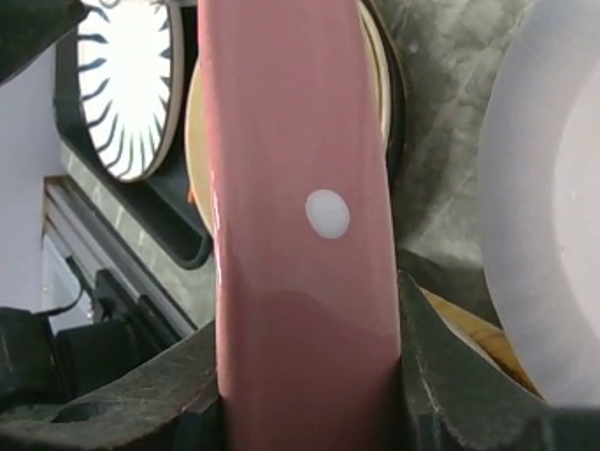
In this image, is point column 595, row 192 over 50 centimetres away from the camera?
nope
